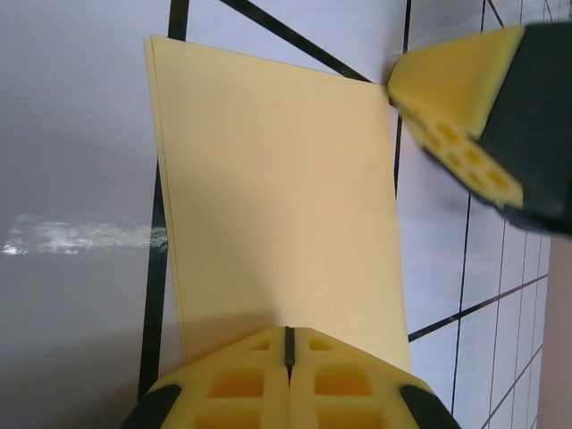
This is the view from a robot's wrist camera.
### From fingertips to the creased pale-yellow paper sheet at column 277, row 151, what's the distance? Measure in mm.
Approximately 52 mm

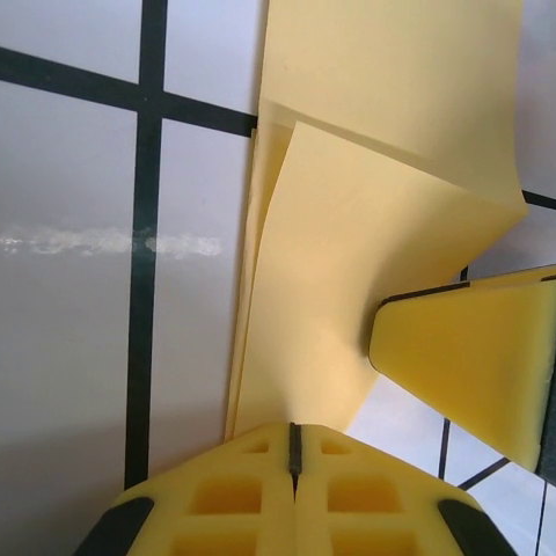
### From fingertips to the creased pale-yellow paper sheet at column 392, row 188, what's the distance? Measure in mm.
Approximately 61 mm

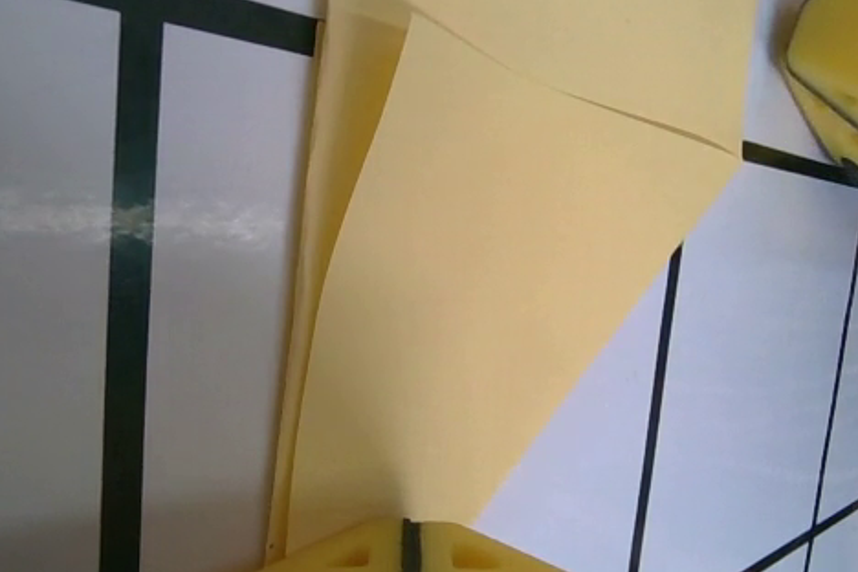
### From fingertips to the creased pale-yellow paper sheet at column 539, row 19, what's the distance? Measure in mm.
Approximately 74 mm

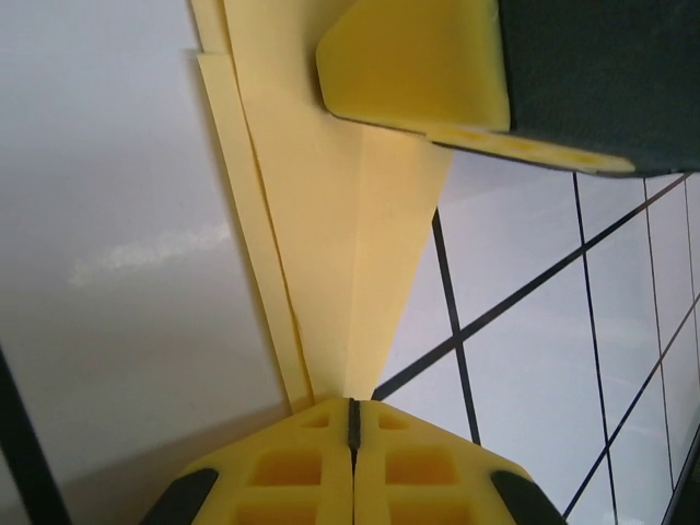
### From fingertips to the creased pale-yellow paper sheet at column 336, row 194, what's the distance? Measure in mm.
Approximately 50 mm

